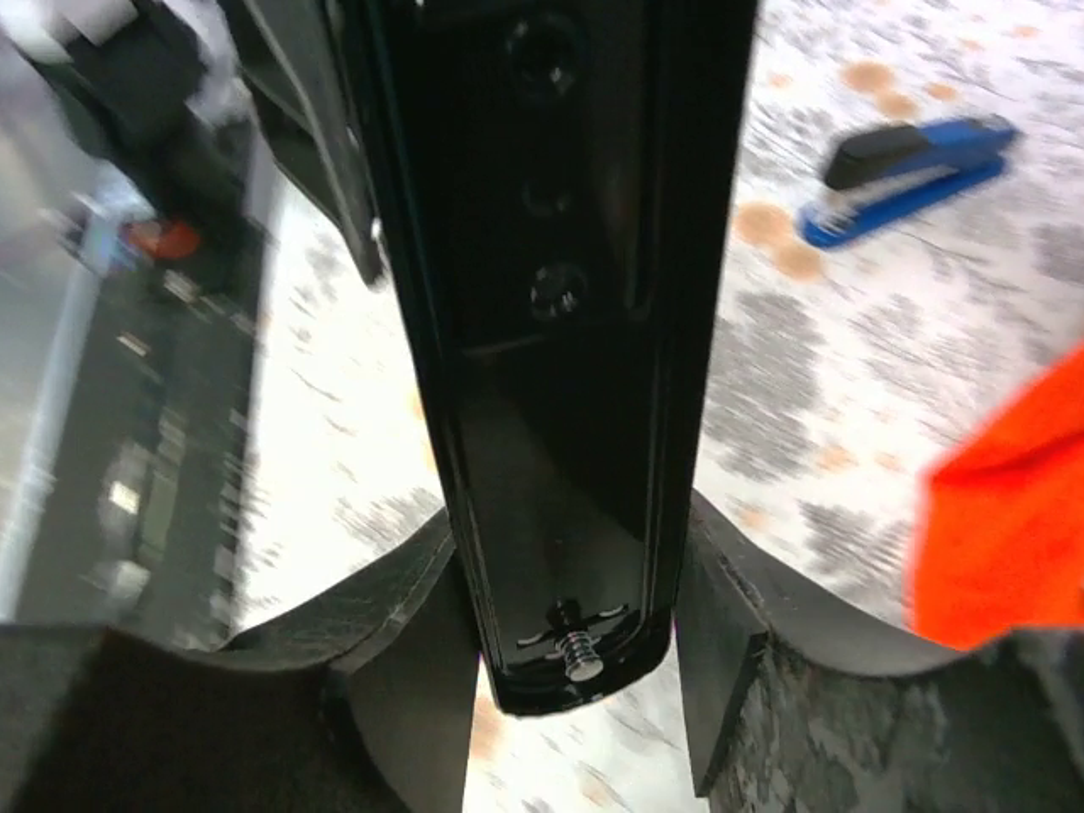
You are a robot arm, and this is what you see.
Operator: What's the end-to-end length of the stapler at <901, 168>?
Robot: 13.5 centimeters.
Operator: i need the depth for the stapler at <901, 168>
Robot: 43.7 centimeters.
